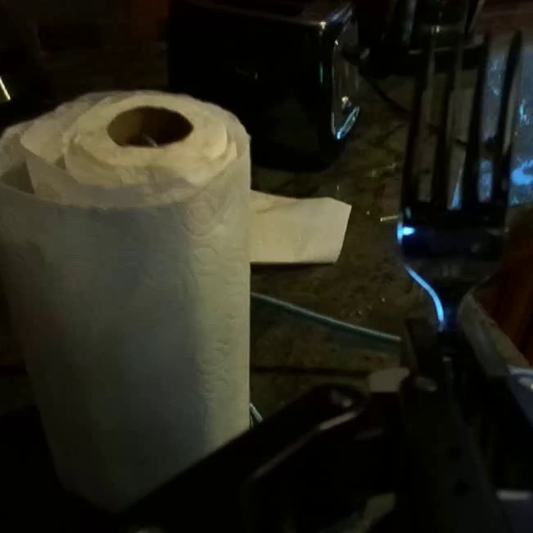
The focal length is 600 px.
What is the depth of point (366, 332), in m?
0.591
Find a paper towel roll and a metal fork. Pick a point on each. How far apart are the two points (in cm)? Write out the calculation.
Paper towel roll: at (118, 221), depth ~ 26.8 cm
Metal fork: at (451, 222), depth ~ 15.1 cm
Difference in the image plane ~ 12.7 cm
Depth difference = 26.8 - 15.1 = 11.7 cm
Distance = sqrt(difference in the image plane**2 + depth difference**2) = sqrt(12.7**2 + 11.7**2) = 17.3 cm
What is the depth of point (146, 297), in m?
0.301
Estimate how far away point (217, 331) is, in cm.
34.8
